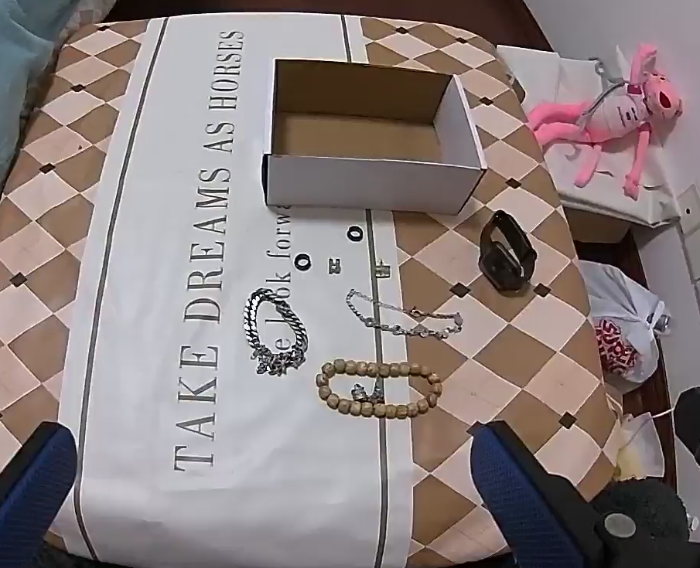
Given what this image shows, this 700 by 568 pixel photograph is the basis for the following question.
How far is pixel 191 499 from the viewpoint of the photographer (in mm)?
296

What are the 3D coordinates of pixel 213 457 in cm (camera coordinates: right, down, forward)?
(-9.4, 12.4, 31.1)

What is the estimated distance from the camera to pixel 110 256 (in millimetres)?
360

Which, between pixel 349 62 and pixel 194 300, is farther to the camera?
pixel 349 62

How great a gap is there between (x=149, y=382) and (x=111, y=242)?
12.9 centimetres

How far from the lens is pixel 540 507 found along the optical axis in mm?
82

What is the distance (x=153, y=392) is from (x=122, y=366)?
0.033 metres

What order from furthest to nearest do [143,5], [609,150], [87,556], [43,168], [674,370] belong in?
[143,5]
[609,150]
[674,370]
[43,168]
[87,556]

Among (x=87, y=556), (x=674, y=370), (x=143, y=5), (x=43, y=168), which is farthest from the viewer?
(x=143, y=5)

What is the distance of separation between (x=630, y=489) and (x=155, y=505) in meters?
0.406

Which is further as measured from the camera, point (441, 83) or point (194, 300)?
point (441, 83)

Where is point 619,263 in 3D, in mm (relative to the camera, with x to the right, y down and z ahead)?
(618, -47, 958)

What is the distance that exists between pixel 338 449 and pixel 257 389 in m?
0.074

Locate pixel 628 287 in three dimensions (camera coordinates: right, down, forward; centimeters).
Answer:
(52.9, 0.5, 78.5)

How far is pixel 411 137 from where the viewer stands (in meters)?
0.462

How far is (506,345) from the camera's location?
0.385 m

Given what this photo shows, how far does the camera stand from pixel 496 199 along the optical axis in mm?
452

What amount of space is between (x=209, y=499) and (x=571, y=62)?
1125 millimetres

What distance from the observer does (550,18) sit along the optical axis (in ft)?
3.933

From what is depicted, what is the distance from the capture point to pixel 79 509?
275 mm

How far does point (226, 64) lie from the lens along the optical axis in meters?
0.476

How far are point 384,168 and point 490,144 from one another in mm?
183
